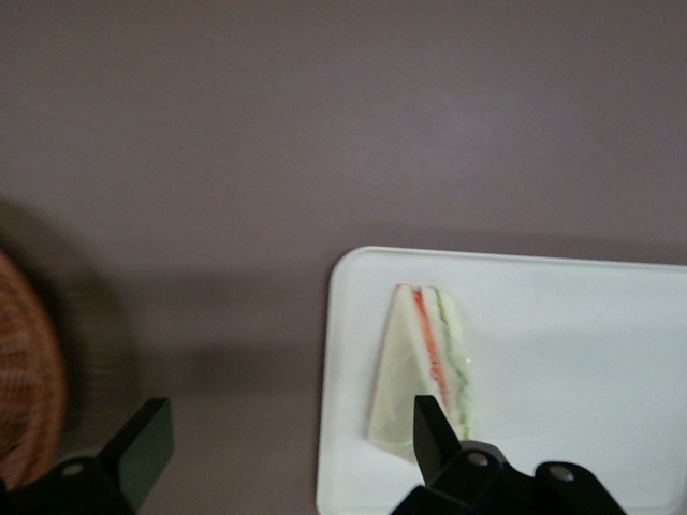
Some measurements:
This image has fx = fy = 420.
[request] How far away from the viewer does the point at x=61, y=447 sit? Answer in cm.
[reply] 36
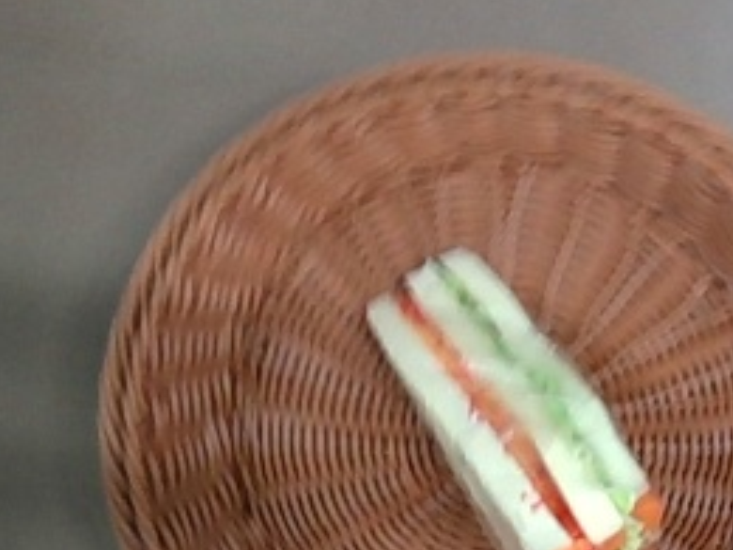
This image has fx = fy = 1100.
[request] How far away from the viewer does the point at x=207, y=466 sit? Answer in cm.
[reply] 46
